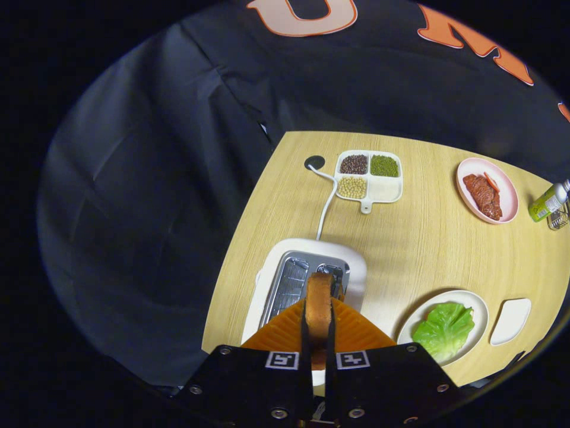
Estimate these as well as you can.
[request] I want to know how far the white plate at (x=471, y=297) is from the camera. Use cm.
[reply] 20.0
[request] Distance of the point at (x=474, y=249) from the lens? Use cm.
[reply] 25.8
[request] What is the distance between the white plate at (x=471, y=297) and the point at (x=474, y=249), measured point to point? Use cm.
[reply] 12.4
